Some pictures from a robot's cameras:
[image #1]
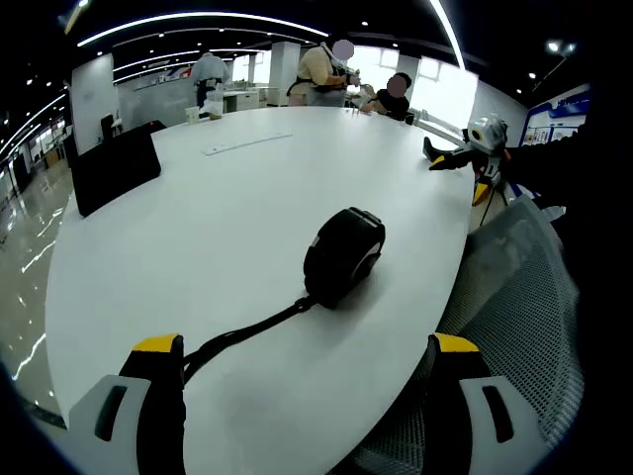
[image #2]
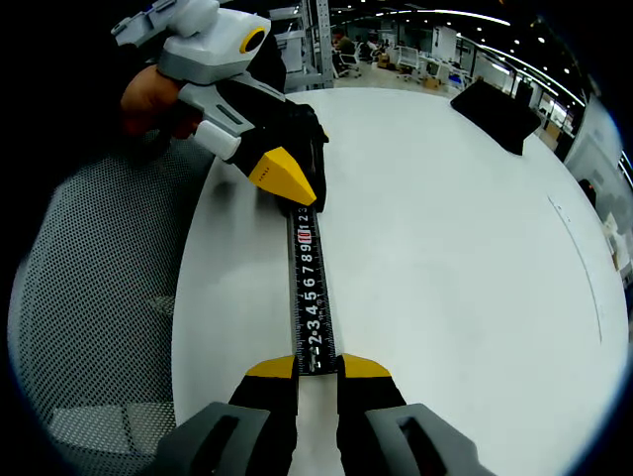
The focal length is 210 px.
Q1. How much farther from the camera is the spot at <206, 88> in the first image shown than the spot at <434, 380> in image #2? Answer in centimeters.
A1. 175.7 cm

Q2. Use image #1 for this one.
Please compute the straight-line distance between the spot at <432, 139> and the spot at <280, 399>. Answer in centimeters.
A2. ~153.4 cm

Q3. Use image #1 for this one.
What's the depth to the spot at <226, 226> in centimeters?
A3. ~27.3 cm

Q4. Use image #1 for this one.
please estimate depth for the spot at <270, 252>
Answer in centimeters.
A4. ~24.9 cm

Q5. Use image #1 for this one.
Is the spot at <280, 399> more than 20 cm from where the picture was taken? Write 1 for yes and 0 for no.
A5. 0

